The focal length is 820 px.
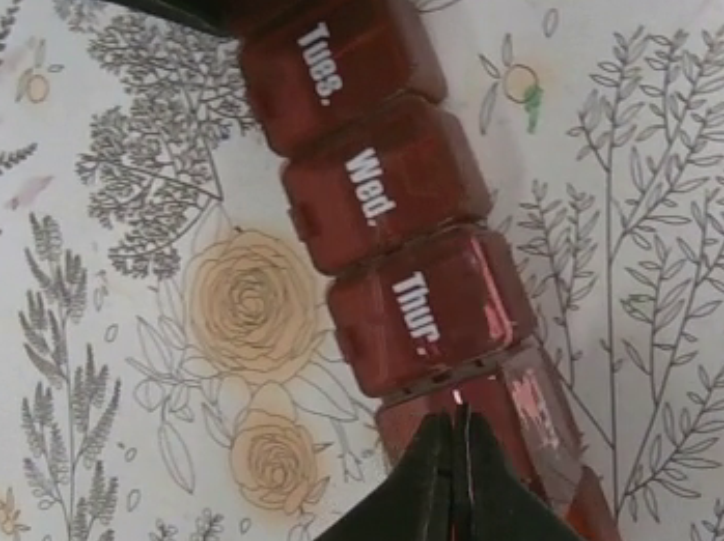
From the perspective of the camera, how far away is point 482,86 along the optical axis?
0.616 ft

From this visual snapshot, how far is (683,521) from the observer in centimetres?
17.0

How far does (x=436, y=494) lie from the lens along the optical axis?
10.1 centimetres

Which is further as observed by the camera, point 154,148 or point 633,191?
point 154,148

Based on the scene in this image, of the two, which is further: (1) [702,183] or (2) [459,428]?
(1) [702,183]

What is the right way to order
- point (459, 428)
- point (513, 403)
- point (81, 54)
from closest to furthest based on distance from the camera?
point (459, 428) < point (513, 403) < point (81, 54)

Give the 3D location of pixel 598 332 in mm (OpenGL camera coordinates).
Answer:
(53, -14, -178)

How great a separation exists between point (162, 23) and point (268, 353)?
0.297 feet

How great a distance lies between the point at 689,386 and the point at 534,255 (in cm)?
4.5

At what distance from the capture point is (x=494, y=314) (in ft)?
0.536

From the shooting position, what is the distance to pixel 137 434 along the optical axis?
234mm

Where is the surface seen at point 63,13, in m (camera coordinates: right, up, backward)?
(-0.081, 0.070, -0.239)

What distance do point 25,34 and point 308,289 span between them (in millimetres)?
112

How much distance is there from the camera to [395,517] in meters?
0.093

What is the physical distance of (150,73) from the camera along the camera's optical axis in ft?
0.745

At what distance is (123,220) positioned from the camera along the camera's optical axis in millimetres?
233

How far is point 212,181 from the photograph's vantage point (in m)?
0.220

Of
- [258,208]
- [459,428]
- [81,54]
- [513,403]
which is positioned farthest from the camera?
[81,54]

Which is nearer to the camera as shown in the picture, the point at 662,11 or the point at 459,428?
the point at 459,428

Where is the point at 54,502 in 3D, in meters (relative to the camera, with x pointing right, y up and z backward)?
(-0.090, -0.069, -0.248)

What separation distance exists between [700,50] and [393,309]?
0.278 ft

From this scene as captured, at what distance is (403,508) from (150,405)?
5.90 inches

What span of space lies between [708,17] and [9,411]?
21.9 centimetres
